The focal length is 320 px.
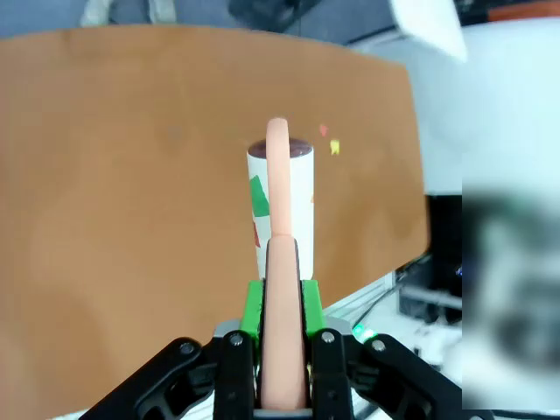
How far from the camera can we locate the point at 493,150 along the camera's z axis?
1.251 m

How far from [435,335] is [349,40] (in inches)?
71.49

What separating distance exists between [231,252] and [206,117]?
22.9cm

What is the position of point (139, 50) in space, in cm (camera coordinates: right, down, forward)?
(-21.7, -25.6, 41.5)

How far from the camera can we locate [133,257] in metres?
0.436

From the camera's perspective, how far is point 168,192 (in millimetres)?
464

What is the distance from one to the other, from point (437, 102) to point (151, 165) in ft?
4.799

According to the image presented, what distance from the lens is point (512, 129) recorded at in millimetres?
1156

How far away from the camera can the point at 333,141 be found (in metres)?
0.663

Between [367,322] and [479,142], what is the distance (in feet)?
3.457

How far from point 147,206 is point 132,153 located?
0.083 meters

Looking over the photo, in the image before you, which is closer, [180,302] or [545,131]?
[180,302]

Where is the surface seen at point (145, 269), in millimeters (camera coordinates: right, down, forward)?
(-202, 83, 447)

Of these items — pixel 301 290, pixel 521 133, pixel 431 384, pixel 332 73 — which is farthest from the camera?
pixel 521 133

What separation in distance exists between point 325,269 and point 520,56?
136.9 cm

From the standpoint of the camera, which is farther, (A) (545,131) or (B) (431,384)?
(A) (545,131)

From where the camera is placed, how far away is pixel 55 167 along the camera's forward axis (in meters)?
0.360

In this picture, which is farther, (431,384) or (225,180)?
(225,180)

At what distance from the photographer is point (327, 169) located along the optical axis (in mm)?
656

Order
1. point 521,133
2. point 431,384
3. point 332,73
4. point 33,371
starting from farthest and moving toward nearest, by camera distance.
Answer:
1. point 521,133
2. point 332,73
3. point 33,371
4. point 431,384

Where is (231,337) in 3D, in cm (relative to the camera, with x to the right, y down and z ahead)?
(-1.8, 4.7, 11.4)

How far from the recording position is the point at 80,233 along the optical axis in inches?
15.25

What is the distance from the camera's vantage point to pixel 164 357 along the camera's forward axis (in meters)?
0.101
